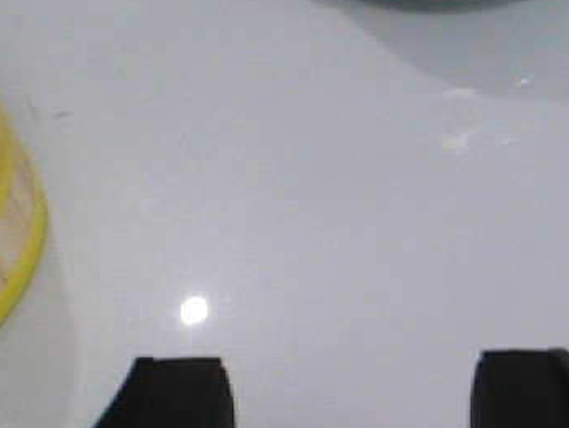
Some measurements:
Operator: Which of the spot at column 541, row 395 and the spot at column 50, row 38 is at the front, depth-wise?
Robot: The spot at column 541, row 395
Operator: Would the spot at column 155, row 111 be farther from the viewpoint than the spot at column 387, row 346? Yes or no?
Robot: Yes
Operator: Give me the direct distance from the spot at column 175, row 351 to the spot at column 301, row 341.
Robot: 66 mm
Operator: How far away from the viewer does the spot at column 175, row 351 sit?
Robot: 426 mm
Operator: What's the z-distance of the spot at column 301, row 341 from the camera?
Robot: 418 mm
